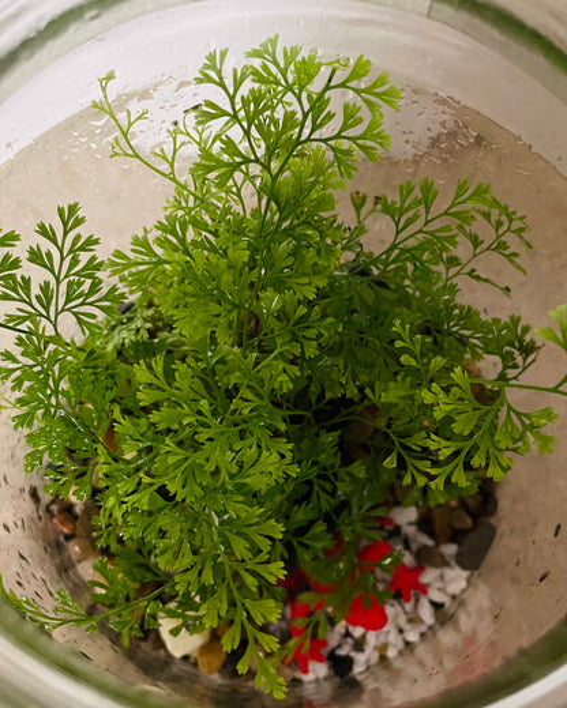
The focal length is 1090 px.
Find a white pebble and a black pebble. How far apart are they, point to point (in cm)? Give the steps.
White pebble: pixel (181, 639), depth ~ 39.5 cm
Black pebble: pixel (476, 546), depth ~ 41.7 cm
Offset across the image ~ 11.5 cm
Depth offset = 41.7 - 39.5 = 2.2 cm
Distance = sqrt(offset across the image**2 + depth offset**2) = sqrt(11.5**2 + 2.2**2) = 11.7 cm
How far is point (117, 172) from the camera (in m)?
0.39
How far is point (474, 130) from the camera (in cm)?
38.2
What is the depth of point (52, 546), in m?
0.39
